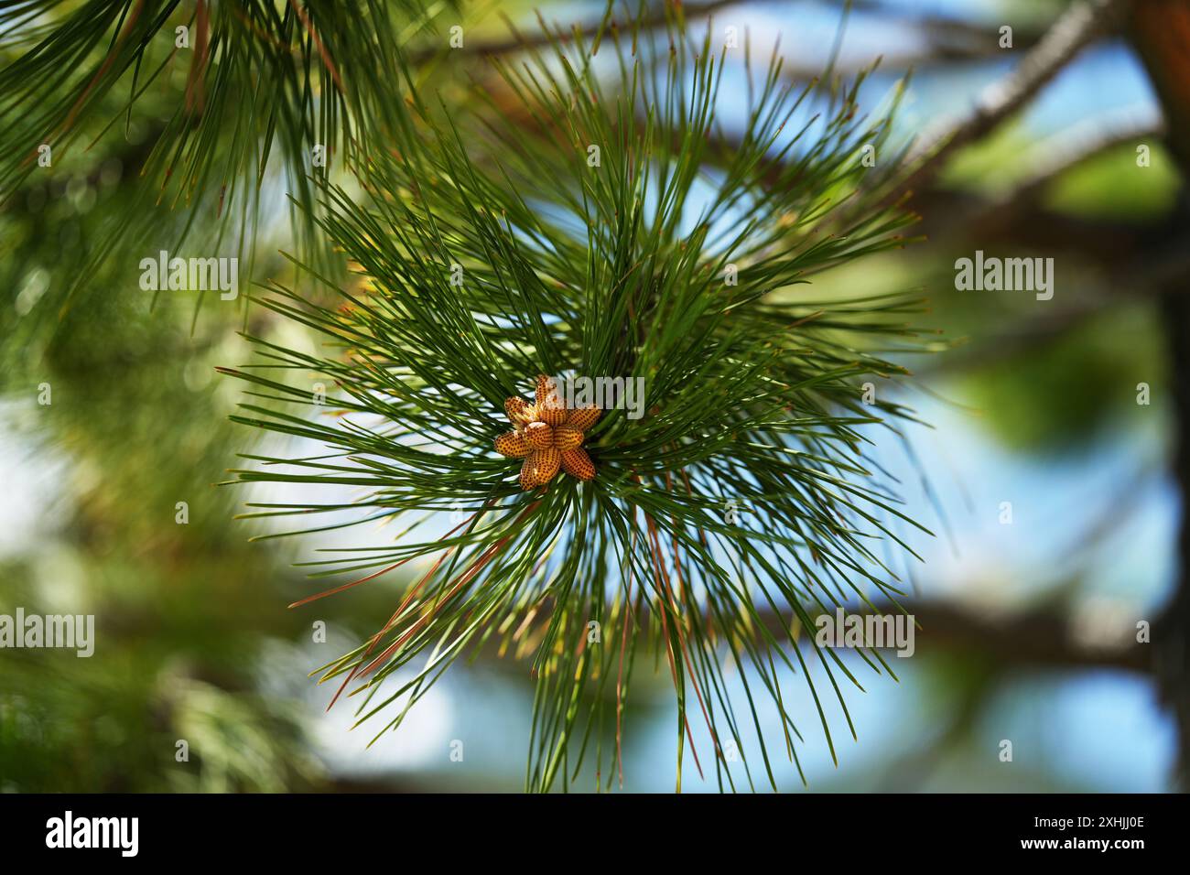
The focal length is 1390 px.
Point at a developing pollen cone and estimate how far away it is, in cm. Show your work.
Position in the image: (547, 436)
Endpoints: (536, 379), (572, 476)
Apparent size = sqrt((572 - 536)^2 + (476 - 379)^2) = 103 px
True size: about 3.3 cm
Depth = focal length * true size / apparent size = 1390 * 3.3 / 103 = 44.5 cm
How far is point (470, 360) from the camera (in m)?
0.449
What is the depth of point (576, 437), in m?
0.438
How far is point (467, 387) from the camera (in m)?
0.453
